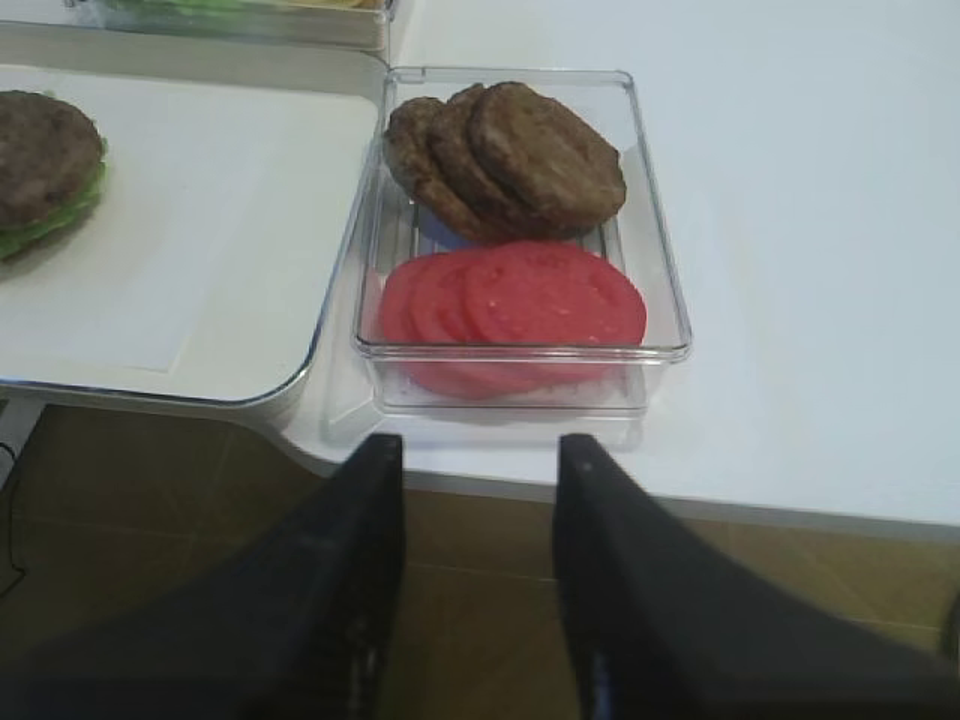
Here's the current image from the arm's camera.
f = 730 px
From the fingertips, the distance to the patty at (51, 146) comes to thirty-three centimetres.
